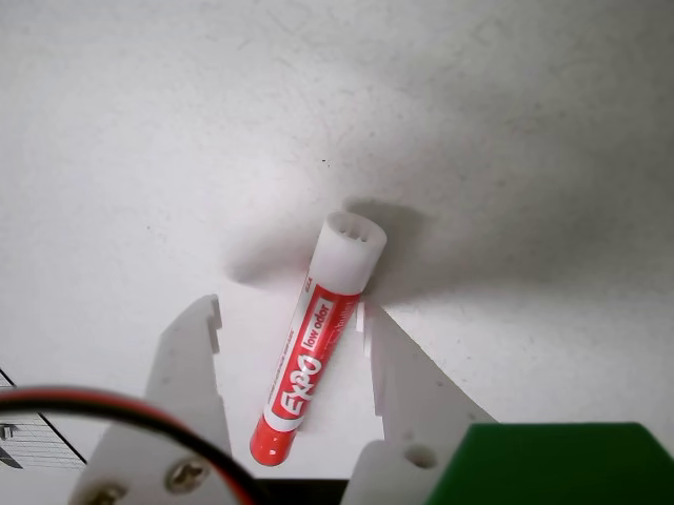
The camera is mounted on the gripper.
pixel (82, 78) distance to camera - 11 cm
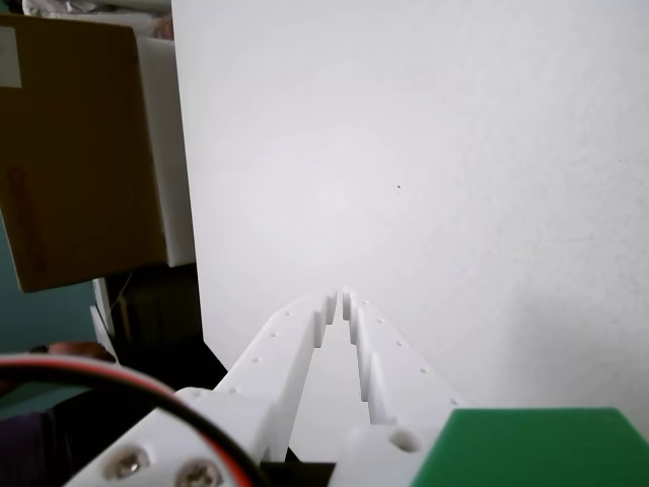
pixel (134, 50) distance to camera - 65 cm
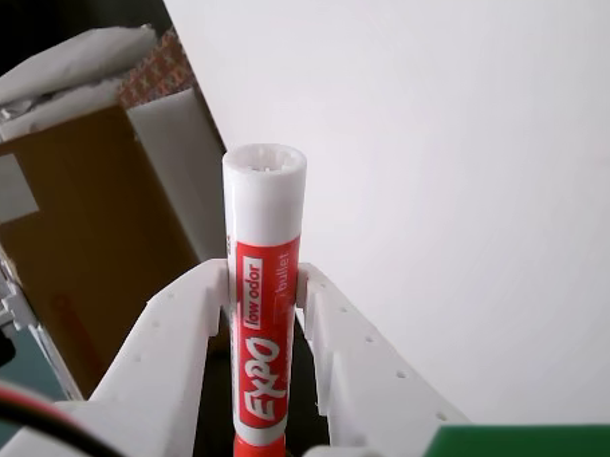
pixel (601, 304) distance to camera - 30 cm
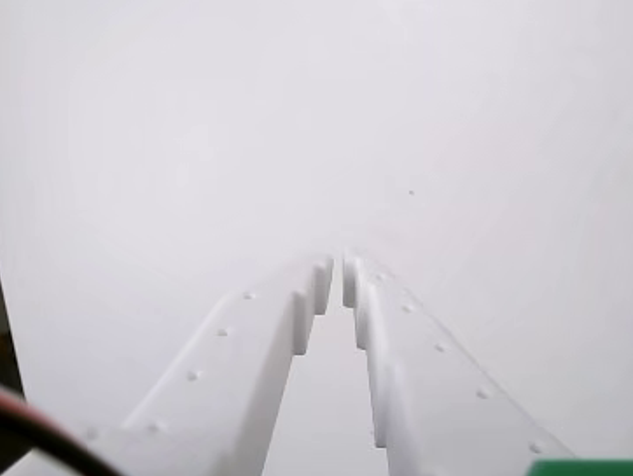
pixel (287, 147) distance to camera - 26 cm
